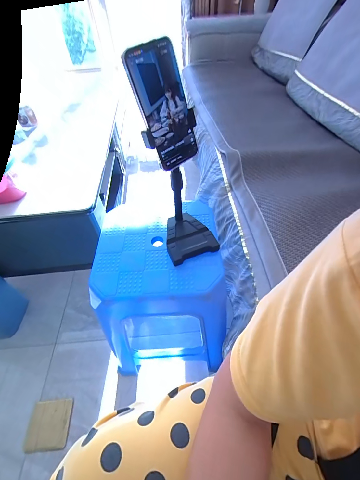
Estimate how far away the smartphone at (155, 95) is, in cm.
32.1
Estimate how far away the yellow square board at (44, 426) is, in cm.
67.5
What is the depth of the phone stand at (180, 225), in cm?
41.8
